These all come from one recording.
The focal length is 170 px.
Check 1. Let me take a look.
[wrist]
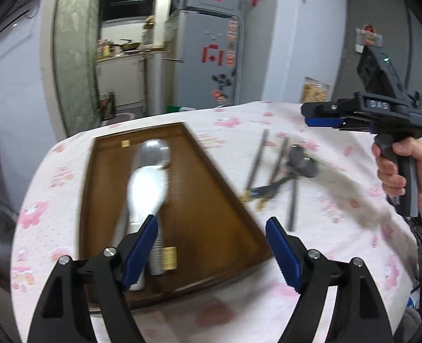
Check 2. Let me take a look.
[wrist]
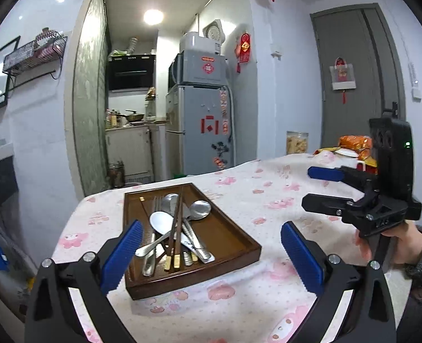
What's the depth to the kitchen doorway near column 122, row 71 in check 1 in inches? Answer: About 64.6 inches.
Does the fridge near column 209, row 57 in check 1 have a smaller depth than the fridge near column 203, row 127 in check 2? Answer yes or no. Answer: Yes.
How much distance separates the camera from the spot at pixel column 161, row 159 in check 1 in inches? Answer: About 9.0 inches.
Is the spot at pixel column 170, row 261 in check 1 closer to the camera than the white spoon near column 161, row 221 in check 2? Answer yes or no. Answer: Yes.
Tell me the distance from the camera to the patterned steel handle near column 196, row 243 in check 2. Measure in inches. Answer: About 8.8 inches.
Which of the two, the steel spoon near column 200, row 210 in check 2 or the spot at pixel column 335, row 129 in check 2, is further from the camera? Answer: The spot at pixel column 335, row 129 in check 2.
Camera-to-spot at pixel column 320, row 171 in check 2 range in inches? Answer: About 8.6 inches.
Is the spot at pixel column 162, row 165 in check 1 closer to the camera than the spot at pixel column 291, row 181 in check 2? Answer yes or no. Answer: Yes.
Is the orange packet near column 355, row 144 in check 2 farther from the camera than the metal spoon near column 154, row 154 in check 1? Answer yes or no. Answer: Yes.
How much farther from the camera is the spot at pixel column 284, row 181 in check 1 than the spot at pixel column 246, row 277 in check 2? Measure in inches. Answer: 2.4 inches.
